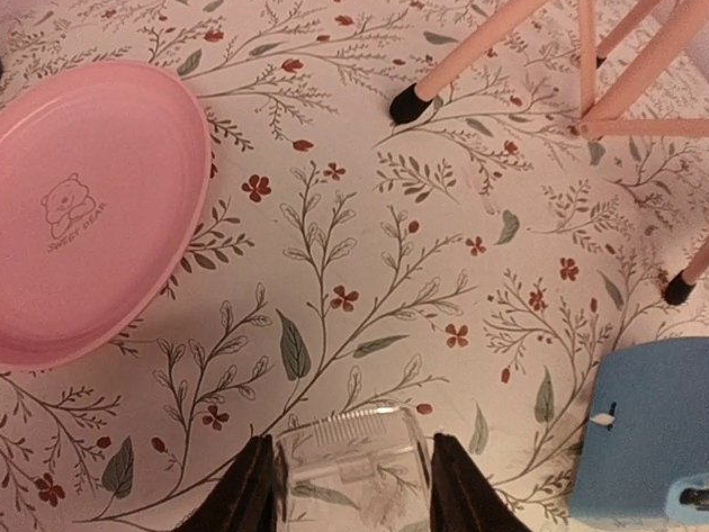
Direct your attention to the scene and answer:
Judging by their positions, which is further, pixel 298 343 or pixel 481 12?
pixel 481 12

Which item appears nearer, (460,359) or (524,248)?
(460,359)

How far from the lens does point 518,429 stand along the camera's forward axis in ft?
0.596

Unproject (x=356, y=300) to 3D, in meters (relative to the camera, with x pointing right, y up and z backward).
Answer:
(0.001, -0.018, -0.194)

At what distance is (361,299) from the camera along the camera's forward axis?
0.195 metres

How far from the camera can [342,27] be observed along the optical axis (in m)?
0.268

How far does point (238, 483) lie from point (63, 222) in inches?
7.65

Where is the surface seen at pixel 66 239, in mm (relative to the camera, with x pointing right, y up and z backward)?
(-163, 15, -176)

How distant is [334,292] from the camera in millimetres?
194

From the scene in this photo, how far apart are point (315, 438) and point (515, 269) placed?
0.478 ft

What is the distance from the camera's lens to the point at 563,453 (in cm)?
17.9

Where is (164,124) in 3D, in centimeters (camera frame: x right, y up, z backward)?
(-11.5, 8.6, -20.2)

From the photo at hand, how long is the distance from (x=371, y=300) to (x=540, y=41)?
1.055 ft

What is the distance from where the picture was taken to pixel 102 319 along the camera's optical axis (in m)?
0.163

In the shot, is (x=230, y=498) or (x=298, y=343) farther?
(x=298, y=343)

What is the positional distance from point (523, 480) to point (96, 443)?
0.224 meters

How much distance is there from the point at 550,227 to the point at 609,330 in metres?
0.079

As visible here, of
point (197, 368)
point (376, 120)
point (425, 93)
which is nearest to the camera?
point (197, 368)

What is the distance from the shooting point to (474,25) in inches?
11.70

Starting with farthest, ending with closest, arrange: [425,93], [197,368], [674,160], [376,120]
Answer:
1. [674,160]
2. [376,120]
3. [425,93]
4. [197,368]

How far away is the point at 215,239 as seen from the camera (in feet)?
0.638

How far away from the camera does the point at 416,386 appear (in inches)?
7.22

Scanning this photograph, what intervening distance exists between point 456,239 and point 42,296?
0.777 feet
